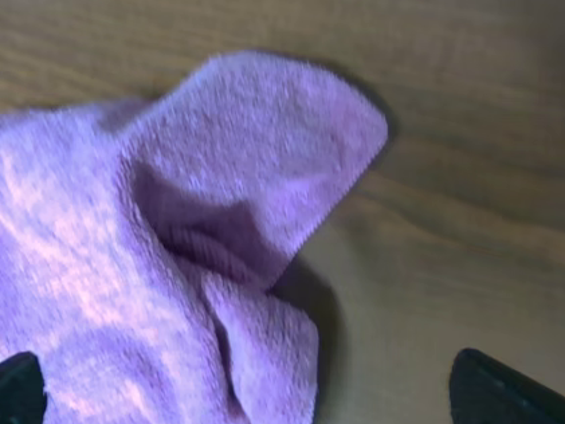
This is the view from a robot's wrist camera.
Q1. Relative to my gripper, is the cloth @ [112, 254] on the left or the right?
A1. left

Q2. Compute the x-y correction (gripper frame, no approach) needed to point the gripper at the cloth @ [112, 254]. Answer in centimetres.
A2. left by 6.5 centimetres and down by 3.2 centimetres

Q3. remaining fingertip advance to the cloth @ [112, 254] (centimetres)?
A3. about 11.9 centimetres

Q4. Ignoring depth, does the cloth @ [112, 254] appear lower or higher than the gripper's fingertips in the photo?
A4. higher

